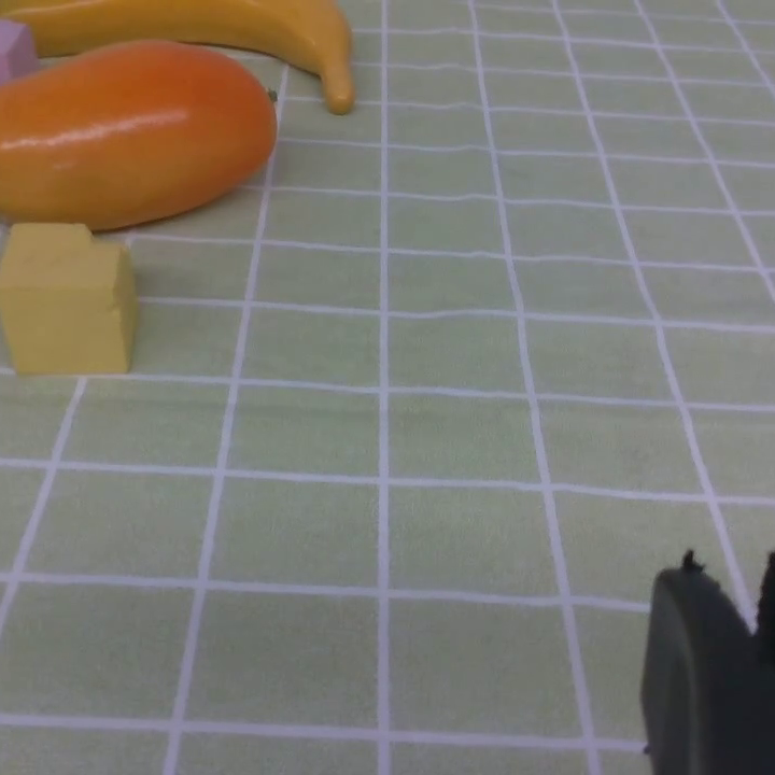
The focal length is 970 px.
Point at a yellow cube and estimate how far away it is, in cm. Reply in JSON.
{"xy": [65, 298], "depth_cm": 29.6}
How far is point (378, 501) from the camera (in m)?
0.284
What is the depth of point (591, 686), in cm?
24.5
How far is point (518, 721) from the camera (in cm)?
23.6
